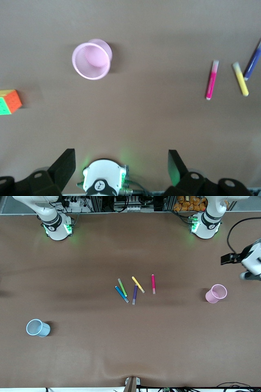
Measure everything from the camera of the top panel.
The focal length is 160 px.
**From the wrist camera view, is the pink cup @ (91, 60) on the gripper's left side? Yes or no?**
yes

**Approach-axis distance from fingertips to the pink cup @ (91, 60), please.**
0.322 metres

